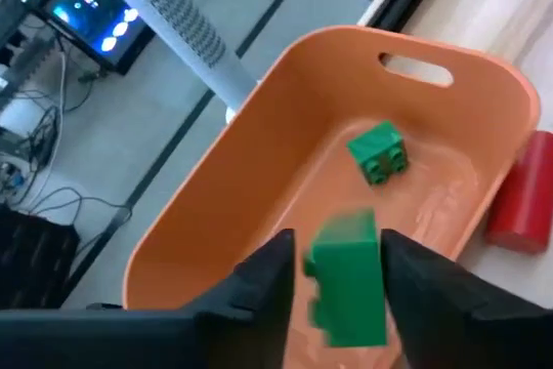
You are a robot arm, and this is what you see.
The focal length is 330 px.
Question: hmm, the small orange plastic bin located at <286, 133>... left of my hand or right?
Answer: Pretty sure it's left.

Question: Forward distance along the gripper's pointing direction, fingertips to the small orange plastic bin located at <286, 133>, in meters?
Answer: Looks like 0.135 m.

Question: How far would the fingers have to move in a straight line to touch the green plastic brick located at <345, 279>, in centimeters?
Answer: 1.7 cm in a straight line.

